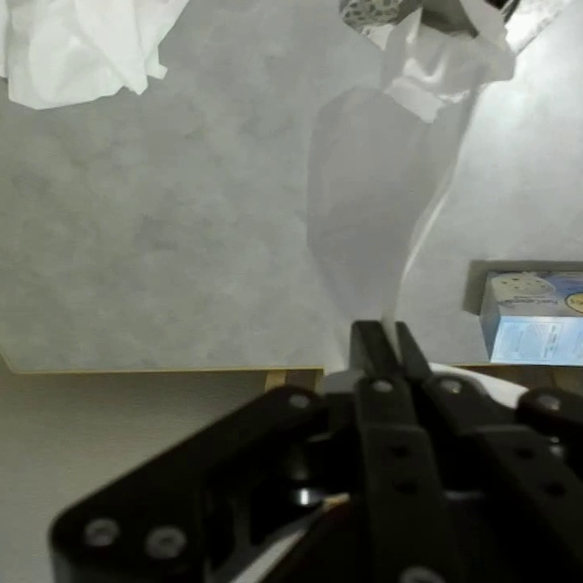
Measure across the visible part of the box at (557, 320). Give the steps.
Physical size ≈ 10.0 cm
Endpoints: (556, 364), (559, 272)
Apparent size = √((559 − 556)² + (364 − 272)²) = 92 px
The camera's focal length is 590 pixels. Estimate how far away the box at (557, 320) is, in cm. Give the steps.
Depth = focal length × physical size / apparent size = 590 × 10.0 / 92 = 64.1 cm
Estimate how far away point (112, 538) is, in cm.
8.4
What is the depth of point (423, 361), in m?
0.141
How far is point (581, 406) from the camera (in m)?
0.119
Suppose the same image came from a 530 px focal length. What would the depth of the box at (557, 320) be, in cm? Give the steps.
Depth = focal length × physical size / apparent size = 530 × 10.0 / 92 = 57.6 cm
